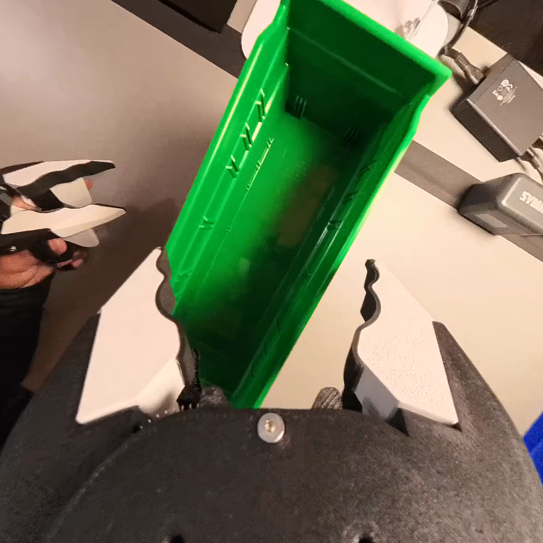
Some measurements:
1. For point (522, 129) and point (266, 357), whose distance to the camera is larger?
Point (522, 129)
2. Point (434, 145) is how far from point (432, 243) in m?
0.133 meters
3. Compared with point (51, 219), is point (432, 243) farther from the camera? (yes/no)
Yes
